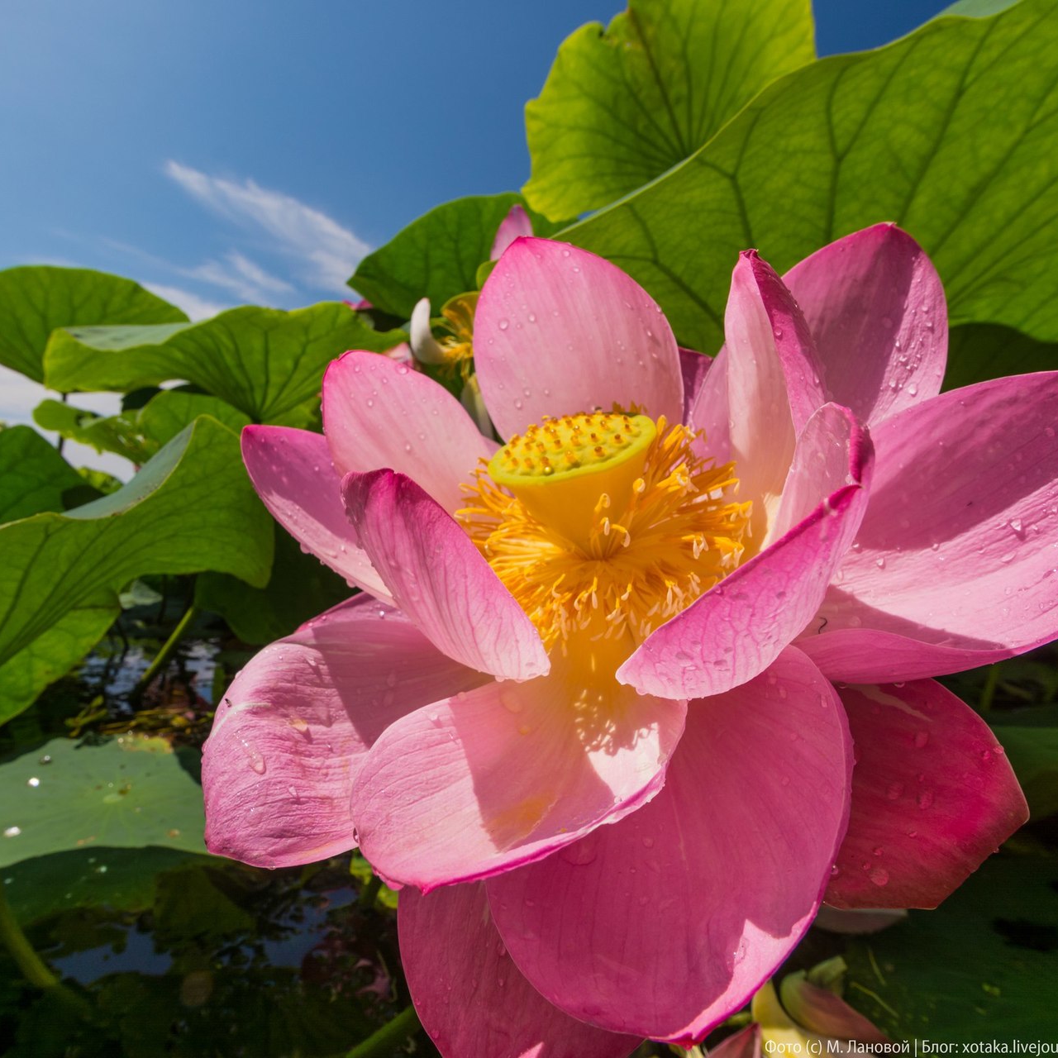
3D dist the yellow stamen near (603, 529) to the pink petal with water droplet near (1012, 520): 0.09m
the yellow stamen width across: 0.06m
